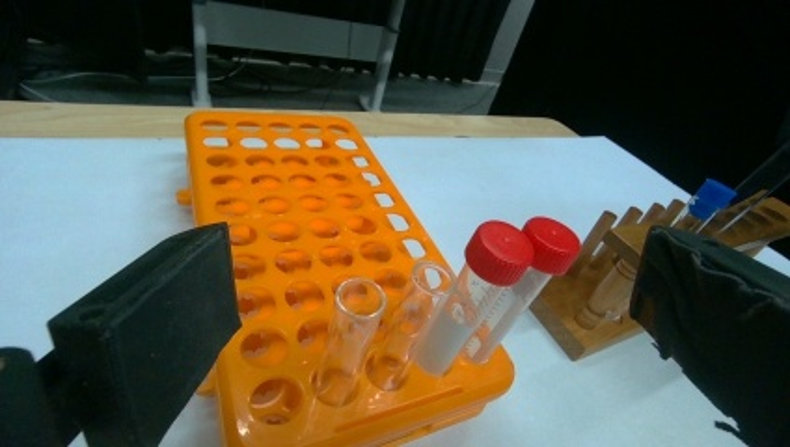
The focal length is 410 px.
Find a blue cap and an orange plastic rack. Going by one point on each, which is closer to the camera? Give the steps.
Blue cap: pixel (714, 194), depth ≈ 22.4 cm
Orange plastic rack: pixel (289, 179), depth ≈ 25.3 cm
Comparison: 22.4 < 25.3
Answer: blue cap
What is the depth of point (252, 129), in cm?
29.3
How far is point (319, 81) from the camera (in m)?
2.08
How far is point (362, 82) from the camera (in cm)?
219.8
